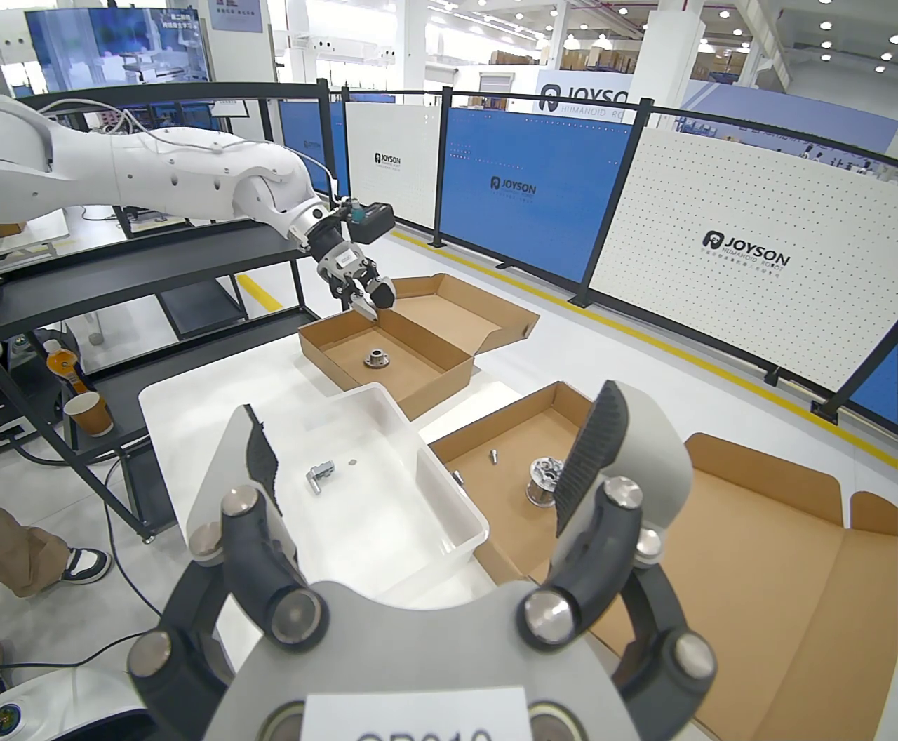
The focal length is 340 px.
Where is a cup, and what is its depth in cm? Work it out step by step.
Position in the image: (86, 412)
Opposite edges: (75, 396), (109, 432)
Span in the image = √((109 − 75)² + (432 − 396)²) = 50 px
True span ≈ 10.9 cm
Distance from the camera = focal length × true span / span in the image = 340 × 10.9 / 50 = 74.1 cm
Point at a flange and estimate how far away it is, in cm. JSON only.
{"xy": [378, 360], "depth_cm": 68.9}
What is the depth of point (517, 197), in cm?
217.4
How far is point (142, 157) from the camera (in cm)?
38.2
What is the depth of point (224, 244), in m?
0.809
